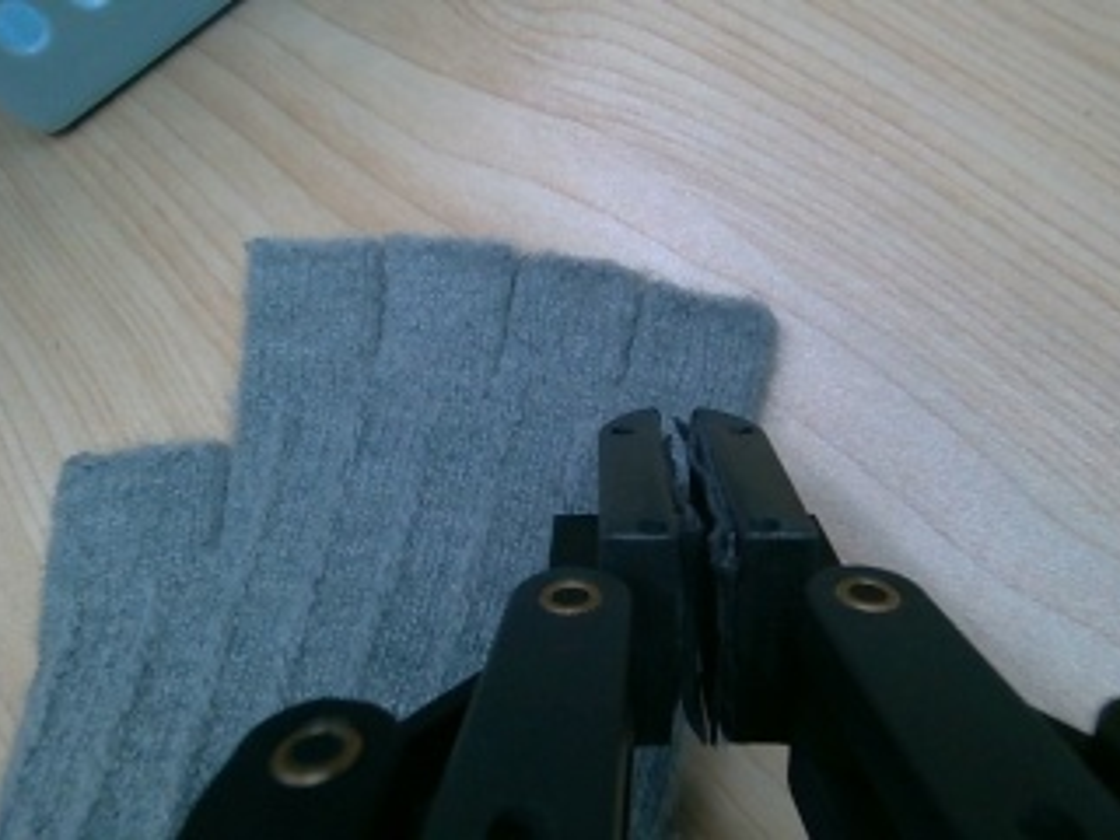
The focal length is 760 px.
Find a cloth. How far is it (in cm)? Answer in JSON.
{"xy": [285, 568], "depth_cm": 12.1}
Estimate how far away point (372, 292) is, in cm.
13.9
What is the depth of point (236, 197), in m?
0.152
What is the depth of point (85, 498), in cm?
12.9
